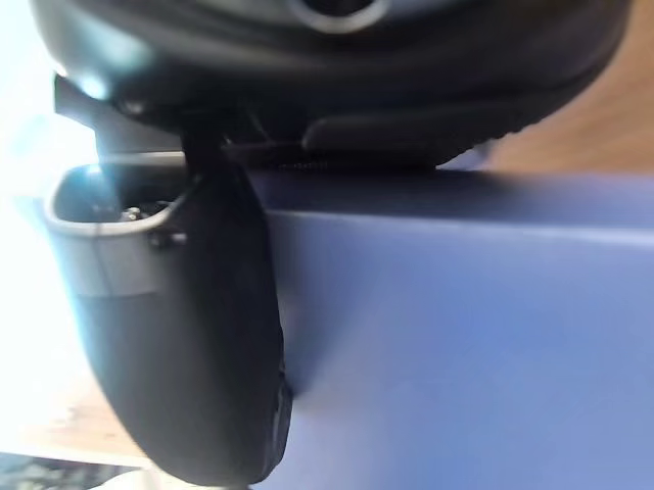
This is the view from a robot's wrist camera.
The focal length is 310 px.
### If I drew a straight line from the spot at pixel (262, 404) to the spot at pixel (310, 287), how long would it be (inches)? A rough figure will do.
About 1 inch.

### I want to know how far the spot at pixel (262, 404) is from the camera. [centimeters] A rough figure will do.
Depth: 7 centimeters.

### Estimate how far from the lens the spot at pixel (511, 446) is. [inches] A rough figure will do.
Around 3 inches.

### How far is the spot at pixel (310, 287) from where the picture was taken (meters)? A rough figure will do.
Estimated at 0.07 meters.

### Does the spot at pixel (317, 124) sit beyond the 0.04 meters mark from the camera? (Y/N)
Y

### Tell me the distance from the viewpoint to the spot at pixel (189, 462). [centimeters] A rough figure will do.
Its depth is about 7 centimeters.

